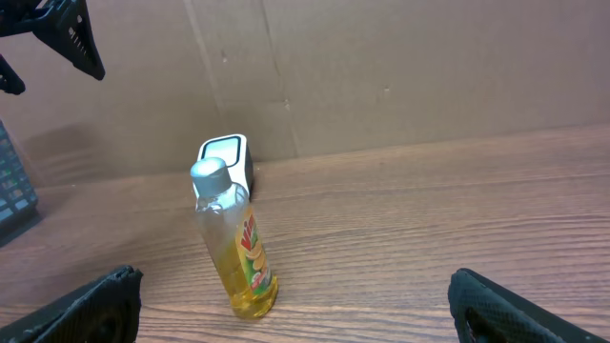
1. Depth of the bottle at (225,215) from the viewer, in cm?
26.2
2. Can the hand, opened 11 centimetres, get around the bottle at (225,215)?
Yes.
